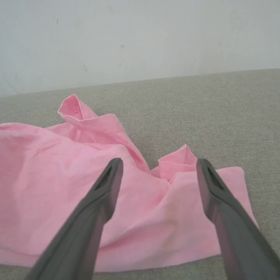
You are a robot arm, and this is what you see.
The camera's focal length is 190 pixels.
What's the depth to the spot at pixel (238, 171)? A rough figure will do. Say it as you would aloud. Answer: Seventeen centimetres
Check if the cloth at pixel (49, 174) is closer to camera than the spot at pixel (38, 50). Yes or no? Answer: Yes
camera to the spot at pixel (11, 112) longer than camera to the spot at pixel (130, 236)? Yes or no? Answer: Yes
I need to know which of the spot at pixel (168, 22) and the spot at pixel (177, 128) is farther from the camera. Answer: The spot at pixel (168, 22)
